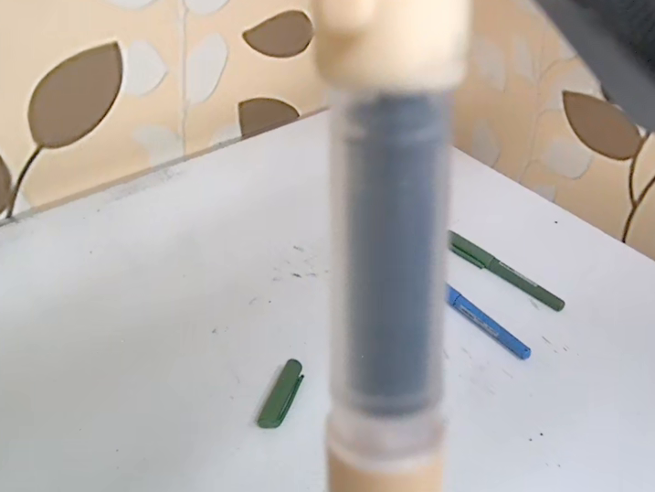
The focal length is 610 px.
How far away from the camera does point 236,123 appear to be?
775 millimetres

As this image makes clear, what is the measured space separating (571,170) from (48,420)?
0.622 metres

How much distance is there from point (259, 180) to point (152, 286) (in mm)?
190

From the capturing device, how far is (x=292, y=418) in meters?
0.452

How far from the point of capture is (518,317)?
55.1 centimetres

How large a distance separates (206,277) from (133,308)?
0.068m

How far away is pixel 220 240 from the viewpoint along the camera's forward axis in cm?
60.2

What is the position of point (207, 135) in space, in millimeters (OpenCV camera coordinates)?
(-138, -122, 752)

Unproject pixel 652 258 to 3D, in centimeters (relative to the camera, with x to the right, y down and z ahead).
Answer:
(39.5, 1.4, 70.3)

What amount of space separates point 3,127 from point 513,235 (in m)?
0.505

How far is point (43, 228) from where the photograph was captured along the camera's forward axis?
23.53 inches

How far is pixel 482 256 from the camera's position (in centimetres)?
60.1

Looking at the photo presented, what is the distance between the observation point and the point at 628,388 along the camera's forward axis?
0.493 meters

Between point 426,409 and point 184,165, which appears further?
point 184,165

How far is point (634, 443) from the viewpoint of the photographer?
452 millimetres
